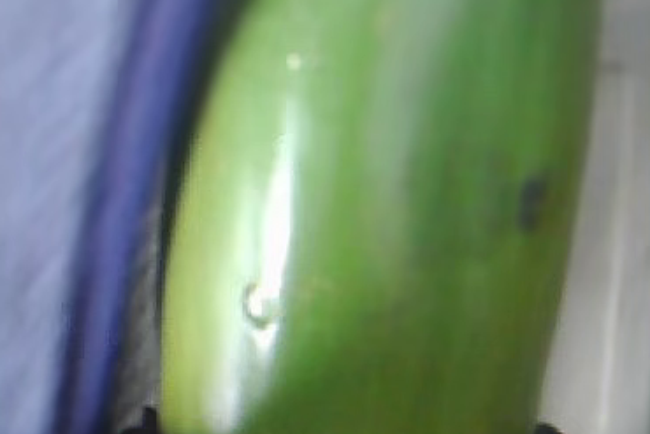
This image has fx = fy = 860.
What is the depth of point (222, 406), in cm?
9.5
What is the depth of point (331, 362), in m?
0.089
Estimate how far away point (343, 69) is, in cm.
8.1
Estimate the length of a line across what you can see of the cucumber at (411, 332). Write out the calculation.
Real span ≈ 4.4 cm
Endpoints: (166, 298), (547, 352)
Apparent span = √((547 − 166)² + (352 − 298)²) = 385 px
